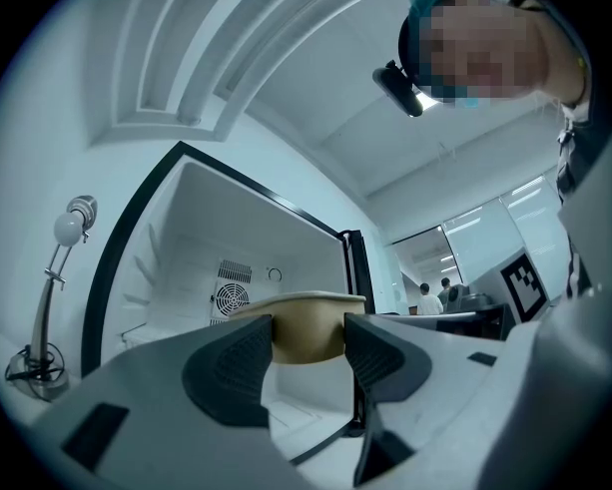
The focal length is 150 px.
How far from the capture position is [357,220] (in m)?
1.76

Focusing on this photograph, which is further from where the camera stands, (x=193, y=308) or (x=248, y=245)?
(x=248, y=245)

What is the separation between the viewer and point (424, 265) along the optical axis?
2.78 meters

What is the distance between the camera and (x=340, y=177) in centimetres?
222.5

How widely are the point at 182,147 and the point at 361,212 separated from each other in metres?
2.09

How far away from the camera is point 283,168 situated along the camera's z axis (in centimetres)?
102.0

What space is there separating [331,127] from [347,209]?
1112 millimetres

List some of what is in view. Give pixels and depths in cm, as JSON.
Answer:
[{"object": "container", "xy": [305, 329], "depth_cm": 8.9}]

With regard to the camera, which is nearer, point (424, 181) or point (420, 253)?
point (424, 181)

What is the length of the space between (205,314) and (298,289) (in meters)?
0.25

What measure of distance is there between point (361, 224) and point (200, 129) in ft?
5.88

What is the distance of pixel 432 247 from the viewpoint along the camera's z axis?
2467 mm

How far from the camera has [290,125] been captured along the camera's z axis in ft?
5.20

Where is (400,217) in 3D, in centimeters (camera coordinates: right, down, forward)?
(174.4, -51.1, 248.6)

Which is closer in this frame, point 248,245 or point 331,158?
point 248,245

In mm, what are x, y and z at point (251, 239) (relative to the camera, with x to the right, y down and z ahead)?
(-133, -14, 352)

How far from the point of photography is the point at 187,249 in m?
0.30

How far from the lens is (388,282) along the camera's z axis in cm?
182.5
